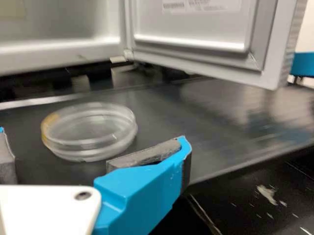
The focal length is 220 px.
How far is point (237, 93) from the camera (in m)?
0.38
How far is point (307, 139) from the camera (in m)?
0.24
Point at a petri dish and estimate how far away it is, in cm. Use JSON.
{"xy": [88, 129], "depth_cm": 25.4}
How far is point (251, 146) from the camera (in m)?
0.23
